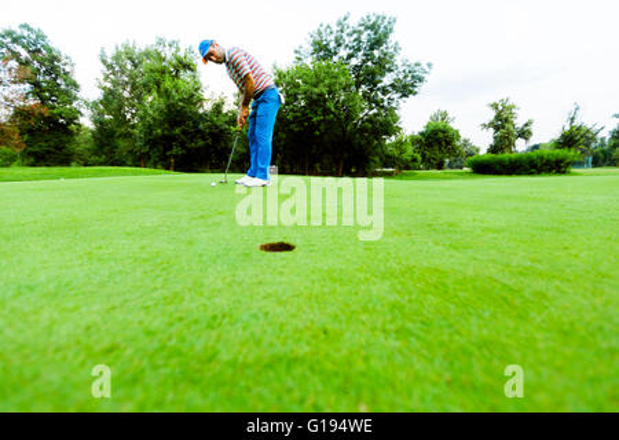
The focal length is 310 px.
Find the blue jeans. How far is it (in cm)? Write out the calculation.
Position in the image: (262, 132)
Edge pixels: (257, 178), (268, 88)
Apparent span = sqrt((268 - 257)^2 + (178 - 88)^2) = 91 px
Real span: about 101.8 cm
Depth = focal length * real span / apparent span = 310 * 101.8 / 91 = 346.8 cm
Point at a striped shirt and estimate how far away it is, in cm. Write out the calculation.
Position in the image: (244, 68)
Edge pixels: (226, 52), (267, 87)
Apparent span = sqrt((267 - 226)^2 + (87 - 52)^2) = 54 px
Real span: about 56.5 cm
Depth = focal length * real span / apparent span = 310 * 56.5 / 54 = 324.4 cm
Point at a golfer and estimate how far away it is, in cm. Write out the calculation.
Position in the image: (260, 105)
Edge pixels: (234, 47), (270, 184)
Apparent span = sqrt((270 - 234)^2 + (184 - 47)^2) = 142 px
Real span: about 158.6 cm
Depth = focal length * real span / apparent span = 310 * 158.6 / 142 = 346.2 cm
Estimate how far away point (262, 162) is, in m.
3.527
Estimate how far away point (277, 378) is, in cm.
96.5
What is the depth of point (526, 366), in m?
0.980
